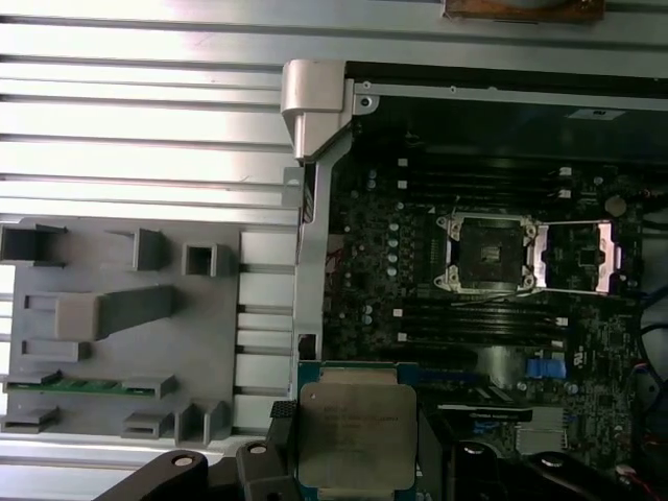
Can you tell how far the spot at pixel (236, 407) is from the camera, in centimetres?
40.3 cm
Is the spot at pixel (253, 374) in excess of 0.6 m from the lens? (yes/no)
no
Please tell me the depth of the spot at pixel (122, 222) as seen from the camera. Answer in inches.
15.9 in
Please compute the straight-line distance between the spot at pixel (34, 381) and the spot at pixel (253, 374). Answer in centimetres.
19.6 cm
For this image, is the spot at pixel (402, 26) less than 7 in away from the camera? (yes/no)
no
